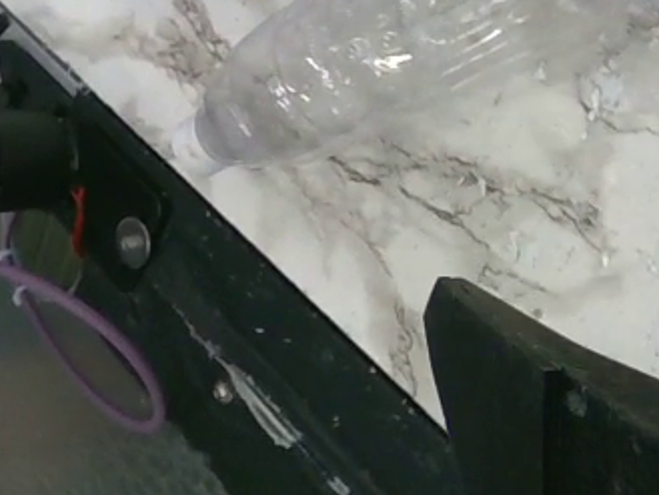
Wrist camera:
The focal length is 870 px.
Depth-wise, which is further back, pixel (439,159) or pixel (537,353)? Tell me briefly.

Between pixel (439,159) and pixel (537,353), the greater distance from the camera belongs to pixel (439,159).

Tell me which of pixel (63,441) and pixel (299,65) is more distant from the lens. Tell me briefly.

Of pixel (63,441) and pixel (299,65), the one farther from the camera is pixel (63,441).

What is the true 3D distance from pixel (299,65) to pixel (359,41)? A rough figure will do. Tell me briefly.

Straight-line distance, pixel (299,65) to pixel (359,41): 33 millimeters.

